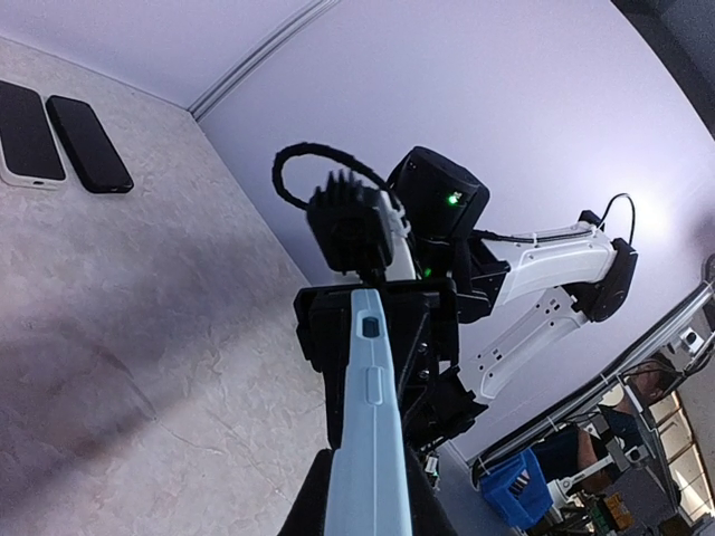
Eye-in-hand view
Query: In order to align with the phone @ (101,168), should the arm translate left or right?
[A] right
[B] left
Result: B
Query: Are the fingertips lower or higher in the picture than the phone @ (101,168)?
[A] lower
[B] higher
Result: A
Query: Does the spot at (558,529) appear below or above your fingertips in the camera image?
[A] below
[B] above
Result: A
